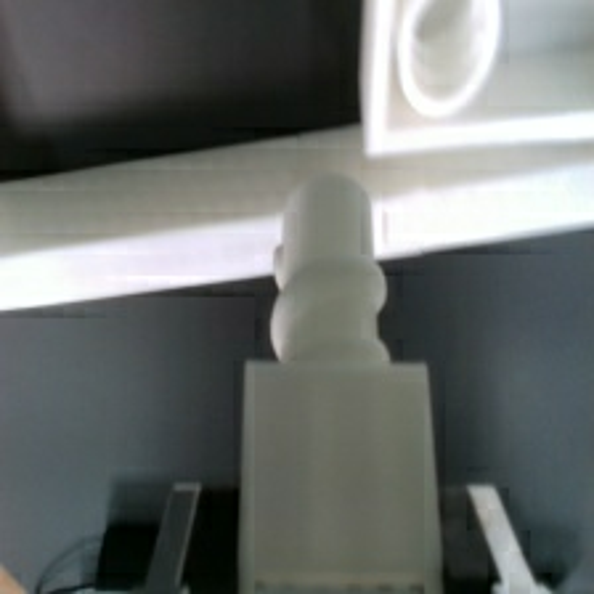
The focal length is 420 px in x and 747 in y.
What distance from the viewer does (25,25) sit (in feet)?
0.555

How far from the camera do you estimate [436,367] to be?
0.271m

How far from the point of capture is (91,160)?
0.198m

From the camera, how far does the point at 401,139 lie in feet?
0.514

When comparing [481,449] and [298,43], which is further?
[481,449]

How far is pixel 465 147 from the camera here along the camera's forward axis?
17.2cm

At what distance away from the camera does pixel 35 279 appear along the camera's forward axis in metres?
0.187

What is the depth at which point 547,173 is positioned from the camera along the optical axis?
0.166 m

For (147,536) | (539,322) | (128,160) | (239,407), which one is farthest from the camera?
(147,536)

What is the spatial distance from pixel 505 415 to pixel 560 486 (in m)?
0.091

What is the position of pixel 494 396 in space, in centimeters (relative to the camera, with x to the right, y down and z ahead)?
(13.1, 4.0, 28.5)

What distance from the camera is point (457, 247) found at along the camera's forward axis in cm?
22.5

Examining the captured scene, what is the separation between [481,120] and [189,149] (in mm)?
125

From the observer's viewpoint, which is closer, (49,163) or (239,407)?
(49,163)

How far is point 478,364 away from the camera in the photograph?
0.270m

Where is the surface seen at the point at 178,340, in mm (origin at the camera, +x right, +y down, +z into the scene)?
(-76, 17, 260)

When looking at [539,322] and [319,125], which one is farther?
[539,322]

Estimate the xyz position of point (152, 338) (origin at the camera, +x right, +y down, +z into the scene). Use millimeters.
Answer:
(-92, 16, 259)

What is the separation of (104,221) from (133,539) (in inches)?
9.69

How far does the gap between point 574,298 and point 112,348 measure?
0.277 m

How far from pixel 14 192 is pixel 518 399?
0.303m

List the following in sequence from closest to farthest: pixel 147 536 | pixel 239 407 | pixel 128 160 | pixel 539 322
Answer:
pixel 128 160, pixel 539 322, pixel 239 407, pixel 147 536

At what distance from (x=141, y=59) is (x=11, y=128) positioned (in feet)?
0.221
